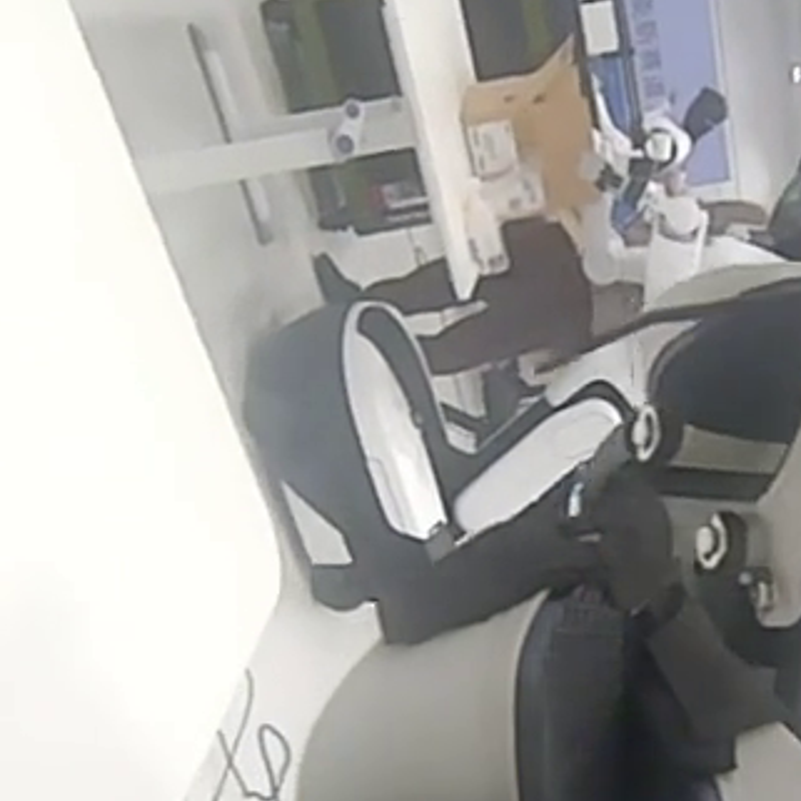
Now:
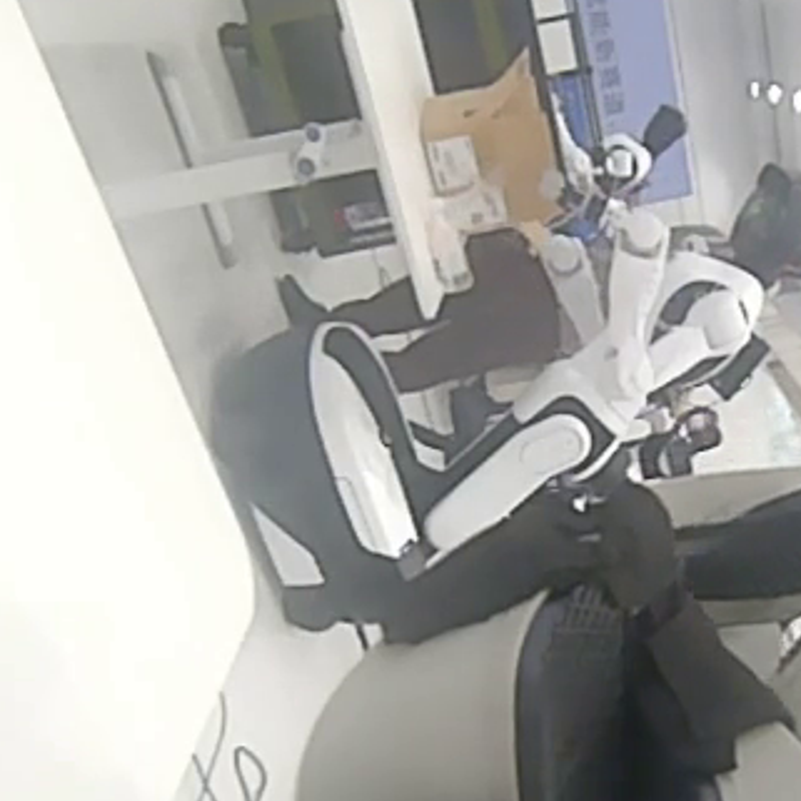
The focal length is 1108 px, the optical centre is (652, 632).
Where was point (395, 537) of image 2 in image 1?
[424, 518]
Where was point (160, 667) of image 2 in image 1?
[184, 650]
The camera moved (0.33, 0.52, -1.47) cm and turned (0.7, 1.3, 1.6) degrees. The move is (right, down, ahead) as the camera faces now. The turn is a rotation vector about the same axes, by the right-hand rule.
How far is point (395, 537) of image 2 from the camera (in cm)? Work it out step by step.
Same point in image 1: (424, 518)
Lens distortion: small
With the camera's turn undone = (424, 518) rotated by (-0.7, -1.3, -1.6) degrees = (395, 538)
Disparity in y = 538 - 537 = 1 px, too small to triangulate
Depth: about 257.6 cm
